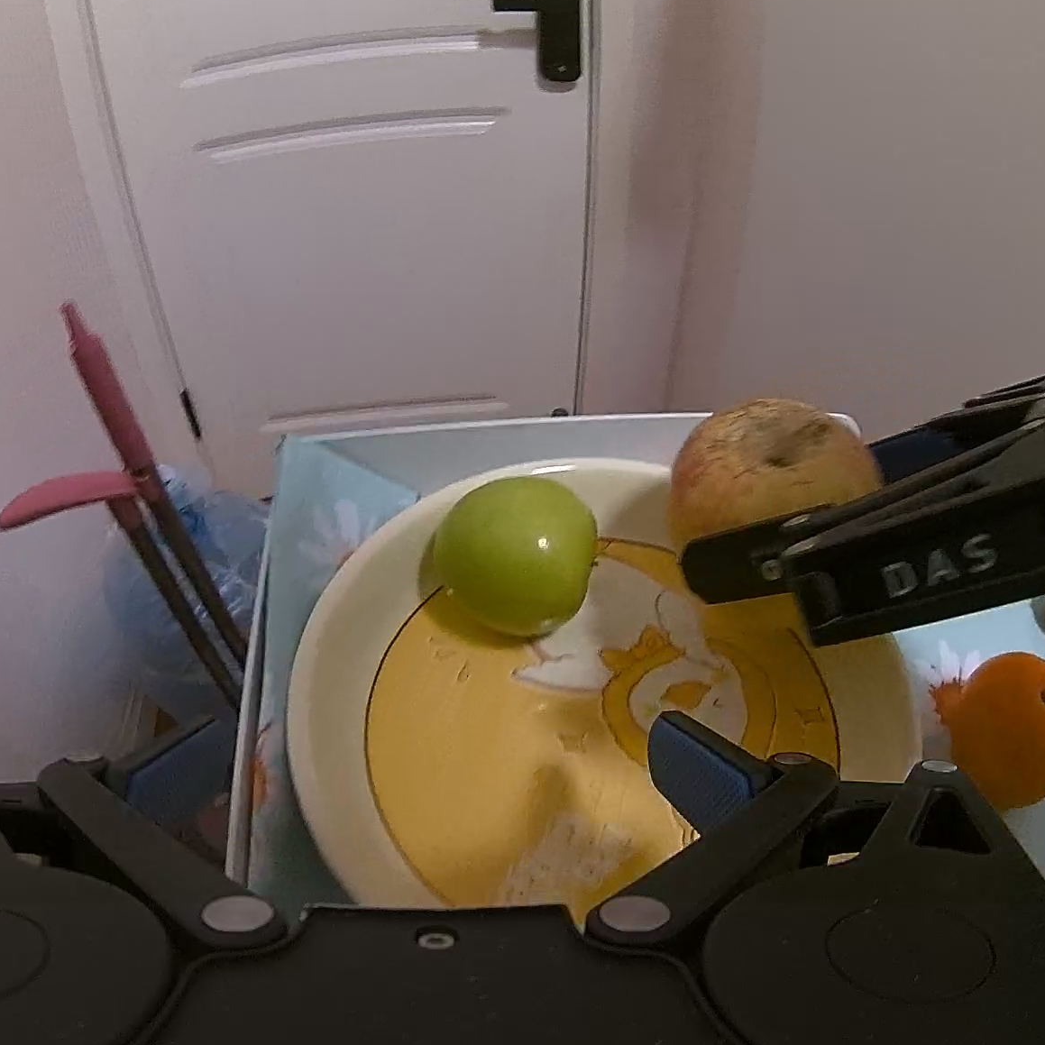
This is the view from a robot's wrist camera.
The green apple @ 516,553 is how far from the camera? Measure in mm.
Maybe 207 mm.
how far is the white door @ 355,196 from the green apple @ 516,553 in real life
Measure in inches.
They're about 38.2 in apart.
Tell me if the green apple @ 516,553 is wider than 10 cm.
no
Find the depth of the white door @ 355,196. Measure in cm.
Around 96.0 cm.
